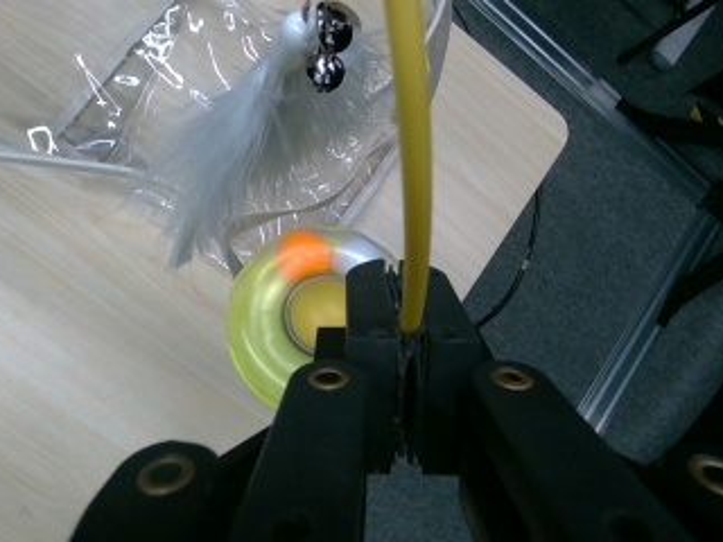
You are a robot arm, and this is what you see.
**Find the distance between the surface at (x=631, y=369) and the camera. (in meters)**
1.220 m.

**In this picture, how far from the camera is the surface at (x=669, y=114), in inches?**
51.4 in.

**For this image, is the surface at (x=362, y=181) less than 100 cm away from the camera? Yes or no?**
Yes.

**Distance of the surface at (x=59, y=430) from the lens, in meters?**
0.377 m.

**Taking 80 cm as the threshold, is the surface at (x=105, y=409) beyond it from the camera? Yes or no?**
No.

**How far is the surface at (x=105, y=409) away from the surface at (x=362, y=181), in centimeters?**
28.7 cm.

